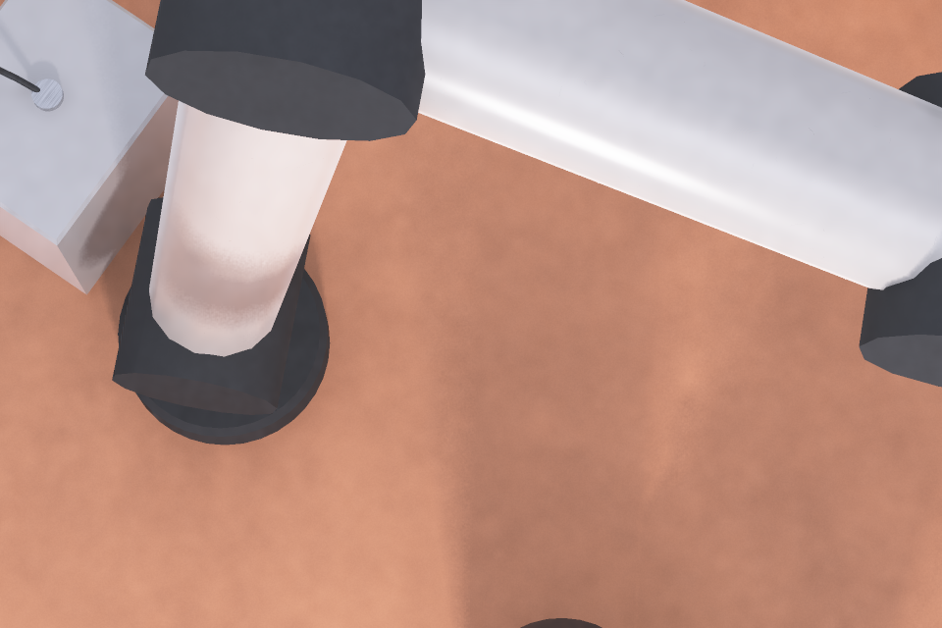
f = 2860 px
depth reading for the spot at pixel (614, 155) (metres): 0.93
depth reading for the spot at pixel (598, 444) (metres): 1.58
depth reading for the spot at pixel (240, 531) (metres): 1.57
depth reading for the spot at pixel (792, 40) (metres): 1.63
